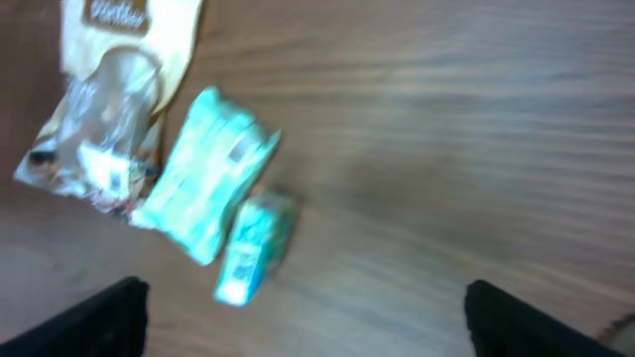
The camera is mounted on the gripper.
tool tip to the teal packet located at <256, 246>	12.8cm.
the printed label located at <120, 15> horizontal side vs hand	Left.
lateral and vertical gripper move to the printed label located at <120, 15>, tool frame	16.7cm left and 8.4cm up.
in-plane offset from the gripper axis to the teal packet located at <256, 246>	4.0cm left and 6.1cm down.
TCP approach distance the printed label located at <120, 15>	23.0cm.
